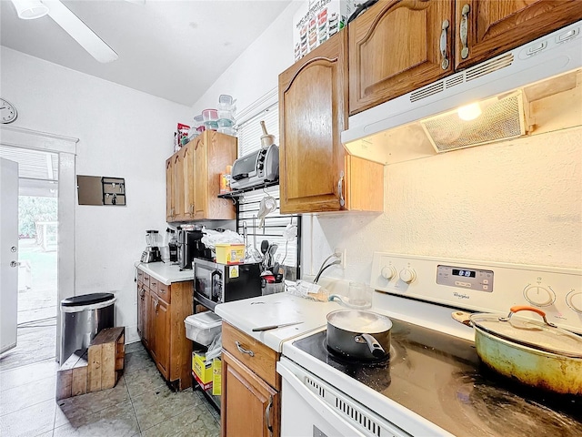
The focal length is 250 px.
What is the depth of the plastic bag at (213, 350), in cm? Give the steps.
Endpoints: (221, 332), (207, 363)
Physical size ~ 24.7 cm
Size in pixels = sqrt((221 - 207)**2 + (363 - 332)**2) = 34 px
Depth = focal length * physical size / size in pixels = 250 * 24.7 / 34 = 181.6 cm
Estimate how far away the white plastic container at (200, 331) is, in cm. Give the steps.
Endpoints: (184, 326), (221, 326)
Physical size ~ 26.2 cm
Size in pixels = 221 - 184 = 37 px
Depth = focal length * physical size / size in pixels = 250 * 26.2 / 37 = 177.0 cm
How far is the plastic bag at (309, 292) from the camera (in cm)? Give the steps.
Endpoints: (285, 284), (329, 295)
Physical size ~ 25.3 cm
Size in pixels = sqrt((329 - 285)**2 + (295 - 284)**2) = 45 px
Depth = focal length * physical size / size in pixels = 250 * 25.3 / 45 = 140.6 cm
